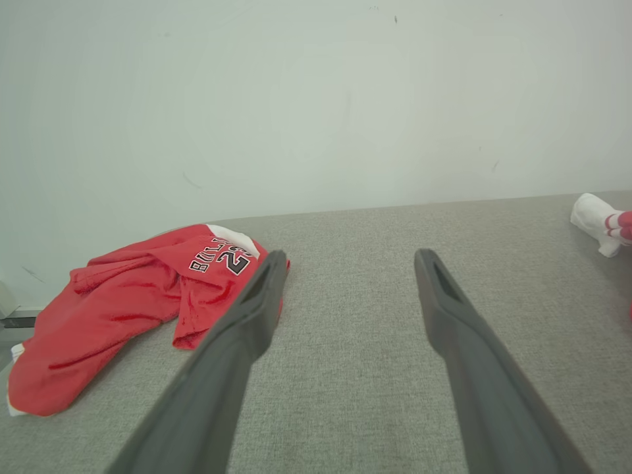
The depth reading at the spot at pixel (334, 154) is 59.7 cm.
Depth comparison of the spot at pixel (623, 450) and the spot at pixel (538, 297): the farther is the spot at pixel (538, 297).
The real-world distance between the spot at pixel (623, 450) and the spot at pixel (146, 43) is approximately 74.4 cm.
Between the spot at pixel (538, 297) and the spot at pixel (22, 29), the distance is 84.6 cm.
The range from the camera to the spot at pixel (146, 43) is 55.0 cm.
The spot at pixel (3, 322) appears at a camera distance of 81.8 cm.
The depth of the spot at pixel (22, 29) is 55.7 cm.
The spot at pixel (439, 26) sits 48.9 cm from the camera.
